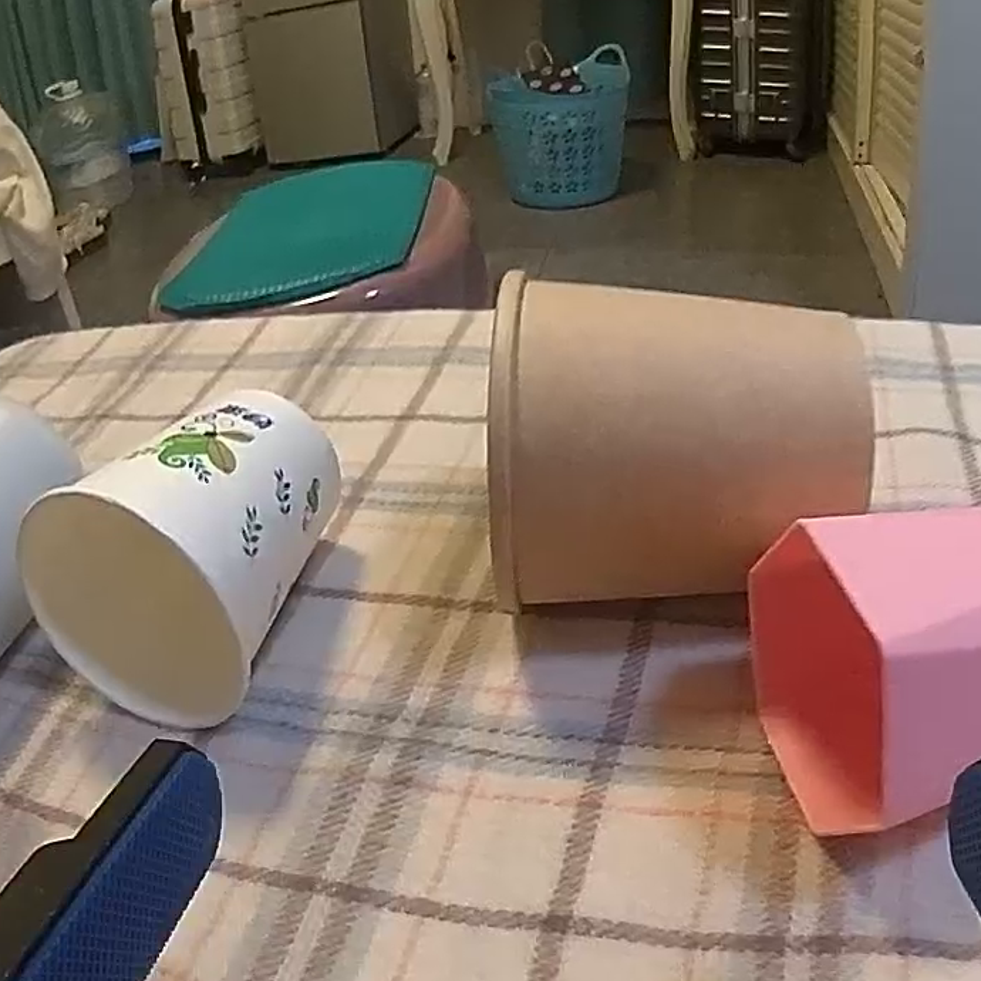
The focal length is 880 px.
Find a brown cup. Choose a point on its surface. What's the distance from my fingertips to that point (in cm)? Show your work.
Where the fingertips would meet: at (596, 742), depth ≈ 12.9 cm
Brown cup: at (677, 455), depth ≈ 19.1 cm
Ahead = object depth − fingertip depth = 19.1 − 12.9 = 6.2 cm
Right of the fingertips ≈ 1.8 cm
Down from the fingertips ≈ -4.6 cm
Distance = √(ahead² + right² + down²) = √(6.2² + 1.8² + (-4.6)²) = 7.9 cm
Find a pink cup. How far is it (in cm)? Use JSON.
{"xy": [976, 654], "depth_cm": 14.4}
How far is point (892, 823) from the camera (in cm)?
14.7
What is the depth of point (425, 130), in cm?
265.1
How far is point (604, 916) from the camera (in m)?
0.165
